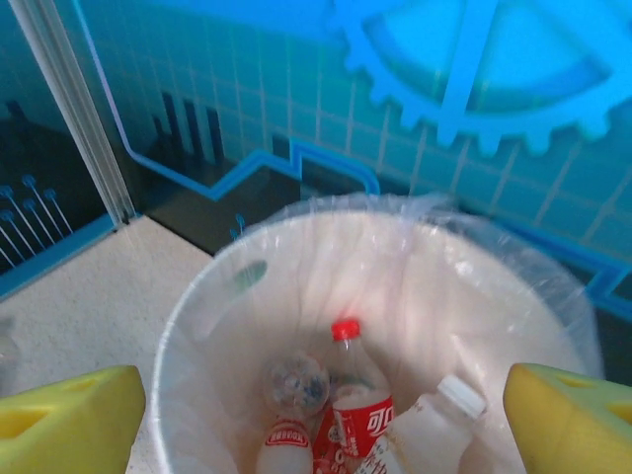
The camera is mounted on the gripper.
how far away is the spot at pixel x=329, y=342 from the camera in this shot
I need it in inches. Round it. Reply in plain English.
17 inches from the camera.
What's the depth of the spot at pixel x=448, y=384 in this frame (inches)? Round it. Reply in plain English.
Somewhere near 14 inches.
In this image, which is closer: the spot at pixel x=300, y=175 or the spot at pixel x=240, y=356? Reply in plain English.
It's the spot at pixel x=240, y=356.
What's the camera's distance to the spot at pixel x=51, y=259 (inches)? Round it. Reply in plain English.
I'd estimate 27 inches.
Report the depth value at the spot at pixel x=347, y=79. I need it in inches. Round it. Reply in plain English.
Roughly 14 inches from the viewpoint.
